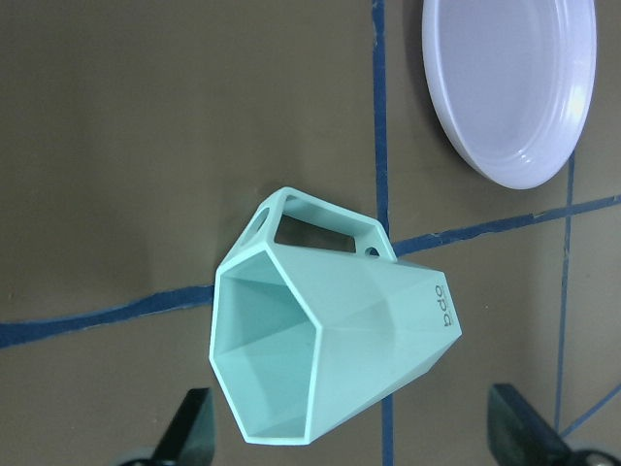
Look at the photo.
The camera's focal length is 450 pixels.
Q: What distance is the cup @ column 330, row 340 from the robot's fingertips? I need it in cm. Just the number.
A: 2.0
